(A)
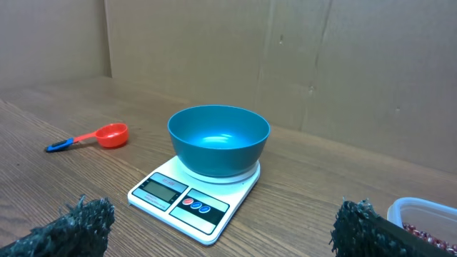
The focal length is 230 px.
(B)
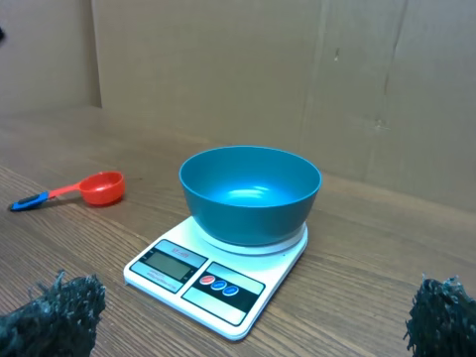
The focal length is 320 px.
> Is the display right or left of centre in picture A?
left
